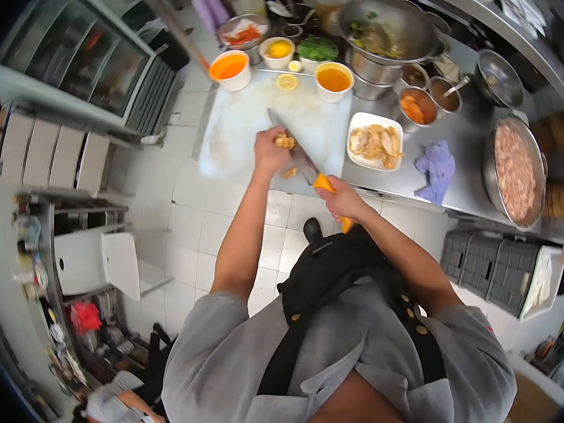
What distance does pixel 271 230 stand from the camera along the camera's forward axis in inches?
55.99

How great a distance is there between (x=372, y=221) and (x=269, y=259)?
1.072 meters

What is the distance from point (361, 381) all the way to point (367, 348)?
0.144 feet

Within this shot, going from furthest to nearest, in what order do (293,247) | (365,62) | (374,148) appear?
1. (293,247)
2. (374,148)
3. (365,62)

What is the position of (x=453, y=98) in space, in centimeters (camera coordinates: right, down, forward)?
(52.1, -34.7, 44.6)

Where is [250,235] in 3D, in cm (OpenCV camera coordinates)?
(-5.9, 4.5, 41.2)

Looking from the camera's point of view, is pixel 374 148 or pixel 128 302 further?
pixel 128 302

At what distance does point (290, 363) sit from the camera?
0.181m

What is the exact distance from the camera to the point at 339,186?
45.7 centimetres

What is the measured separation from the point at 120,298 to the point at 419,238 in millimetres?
2513

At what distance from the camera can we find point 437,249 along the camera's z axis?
1253 mm

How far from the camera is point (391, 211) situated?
4.404ft

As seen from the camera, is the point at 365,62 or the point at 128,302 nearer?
the point at 365,62

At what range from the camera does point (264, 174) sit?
0.431m

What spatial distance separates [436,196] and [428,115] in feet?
0.794

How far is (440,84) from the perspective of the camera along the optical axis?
0.473 m

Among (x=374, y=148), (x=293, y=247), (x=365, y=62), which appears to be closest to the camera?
(x=365, y=62)

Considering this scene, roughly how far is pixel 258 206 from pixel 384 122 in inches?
16.00

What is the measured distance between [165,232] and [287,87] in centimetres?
141.9

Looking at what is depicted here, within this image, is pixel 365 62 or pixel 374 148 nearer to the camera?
pixel 365 62

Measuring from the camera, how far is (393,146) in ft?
1.627

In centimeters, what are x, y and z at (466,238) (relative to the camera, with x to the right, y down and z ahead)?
(119.9, 19.0, 104.3)

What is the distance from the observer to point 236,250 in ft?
1.288
